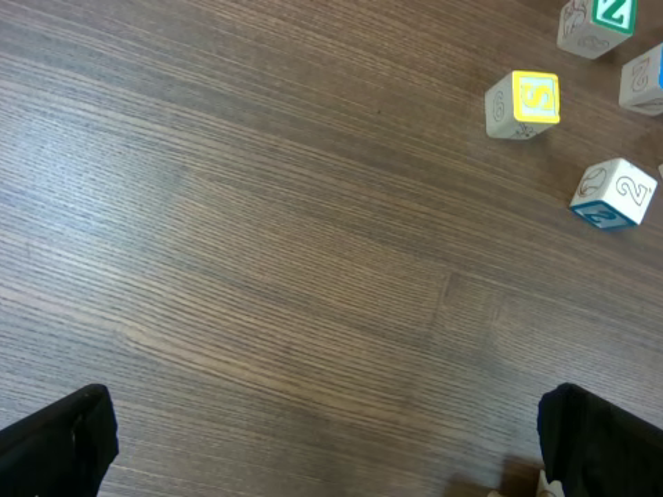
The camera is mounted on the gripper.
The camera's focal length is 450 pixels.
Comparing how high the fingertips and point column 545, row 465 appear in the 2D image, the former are higher.
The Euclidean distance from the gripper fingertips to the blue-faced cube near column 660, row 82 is 0.30 meters.
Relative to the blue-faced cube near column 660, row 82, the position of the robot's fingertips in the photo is lower.
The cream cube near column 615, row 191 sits 0.24 meters from the gripper's fingertips.
